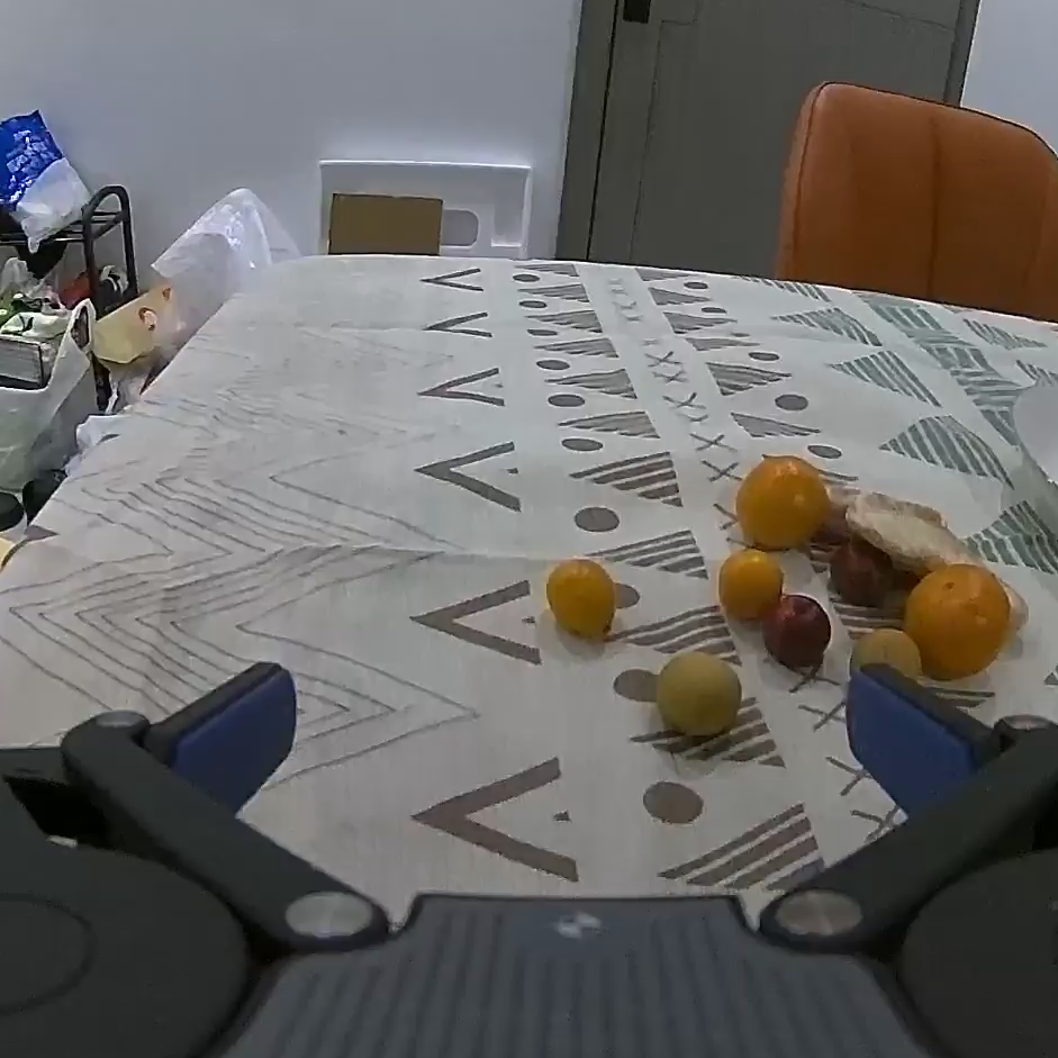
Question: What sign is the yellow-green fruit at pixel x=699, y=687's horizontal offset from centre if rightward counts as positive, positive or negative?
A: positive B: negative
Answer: A: positive

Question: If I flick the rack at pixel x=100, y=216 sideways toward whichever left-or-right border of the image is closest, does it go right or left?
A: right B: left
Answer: B: left

